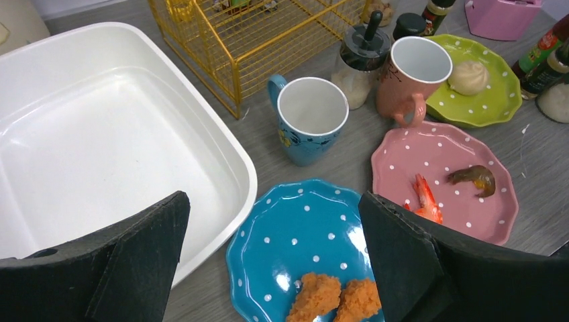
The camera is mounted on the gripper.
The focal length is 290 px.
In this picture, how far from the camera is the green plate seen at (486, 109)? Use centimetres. approximately 46.5cm
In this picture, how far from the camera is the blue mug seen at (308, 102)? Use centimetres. approximately 36.4cm
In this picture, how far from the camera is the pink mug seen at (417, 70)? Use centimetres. approximately 41.3cm
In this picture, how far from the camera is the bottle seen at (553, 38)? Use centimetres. approximately 44.3cm
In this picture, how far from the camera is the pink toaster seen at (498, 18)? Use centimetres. approximately 52.3cm
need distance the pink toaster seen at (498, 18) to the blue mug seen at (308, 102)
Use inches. approximately 17.1in
